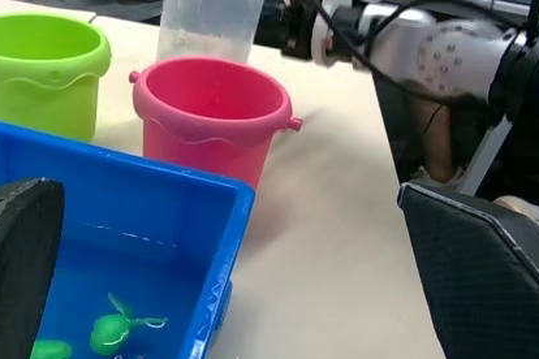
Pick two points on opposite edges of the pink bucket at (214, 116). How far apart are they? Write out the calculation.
True span ≈ 10.0 cm
Opposite edges: (133, 93), (273, 133)
Span in pixels = √((273 - 133)² + (133 - 93)²) = 146 px
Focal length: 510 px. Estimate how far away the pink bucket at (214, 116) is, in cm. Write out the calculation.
Distance from the camera = focal length · true span / span in pixels = 510 · 10.0 / 146 = 34.9 cm
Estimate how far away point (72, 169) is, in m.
0.314
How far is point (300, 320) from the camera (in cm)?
33.3
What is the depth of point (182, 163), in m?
0.353
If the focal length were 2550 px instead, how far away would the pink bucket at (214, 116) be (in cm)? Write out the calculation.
Distance from the camera = focal length · true span / span in pixels = 2550 · 10.0 / 146 = 174.7 cm
